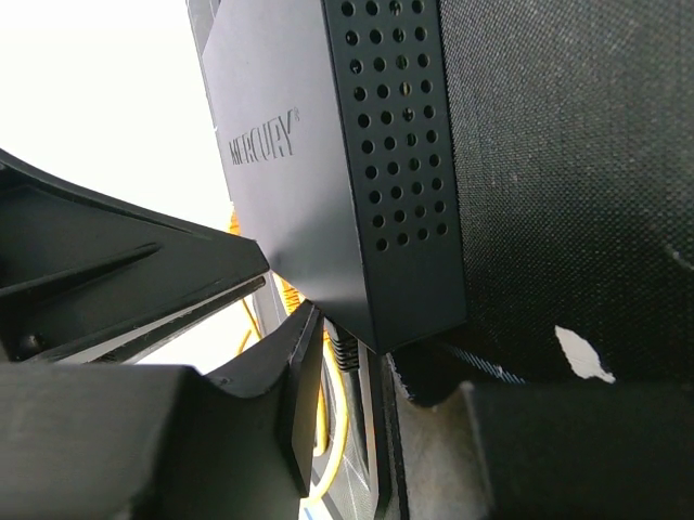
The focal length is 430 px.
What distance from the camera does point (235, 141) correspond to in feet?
0.59

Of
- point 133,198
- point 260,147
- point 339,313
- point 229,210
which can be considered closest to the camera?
point 339,313

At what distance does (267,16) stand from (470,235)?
0.243 ft

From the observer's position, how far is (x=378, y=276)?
3.59 inches

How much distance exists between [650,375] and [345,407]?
0.15m

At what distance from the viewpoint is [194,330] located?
459mm

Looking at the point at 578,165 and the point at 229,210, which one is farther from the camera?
the point at 229,210

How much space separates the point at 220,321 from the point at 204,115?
0.22m

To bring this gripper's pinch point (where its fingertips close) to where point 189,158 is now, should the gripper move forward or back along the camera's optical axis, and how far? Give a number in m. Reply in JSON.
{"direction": "forward", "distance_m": 0.283}

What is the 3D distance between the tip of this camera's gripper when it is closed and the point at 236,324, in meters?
0.35

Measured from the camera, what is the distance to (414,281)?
0.09 metres

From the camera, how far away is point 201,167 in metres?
0.44

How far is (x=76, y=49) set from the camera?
0.39 m

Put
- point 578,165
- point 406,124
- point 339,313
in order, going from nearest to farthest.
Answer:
point 578,165 → point 406,124 → point 339,313

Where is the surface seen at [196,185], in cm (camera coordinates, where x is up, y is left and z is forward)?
(7.6, 15.7, 43.9)

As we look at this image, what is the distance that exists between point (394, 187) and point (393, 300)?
0.03 m

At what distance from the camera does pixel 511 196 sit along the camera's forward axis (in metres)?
0.08

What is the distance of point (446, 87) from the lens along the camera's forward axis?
0.284 feet

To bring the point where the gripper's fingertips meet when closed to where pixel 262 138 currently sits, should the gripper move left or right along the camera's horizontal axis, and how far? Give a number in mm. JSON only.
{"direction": "left", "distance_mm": 26}

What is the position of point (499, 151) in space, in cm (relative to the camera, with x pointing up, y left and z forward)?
(2.0, -2.8, 7.9)

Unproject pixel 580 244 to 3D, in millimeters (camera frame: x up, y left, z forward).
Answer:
(2, -38, 68)

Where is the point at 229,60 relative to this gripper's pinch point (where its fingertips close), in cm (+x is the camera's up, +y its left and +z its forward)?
(9.3, 4.2, 0.9)

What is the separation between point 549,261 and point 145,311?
11.5 centimetres

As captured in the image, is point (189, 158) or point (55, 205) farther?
point (189, 158)

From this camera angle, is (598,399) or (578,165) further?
(578,165)

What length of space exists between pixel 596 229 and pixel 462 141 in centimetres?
3.4

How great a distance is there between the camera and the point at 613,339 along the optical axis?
0.07 meters
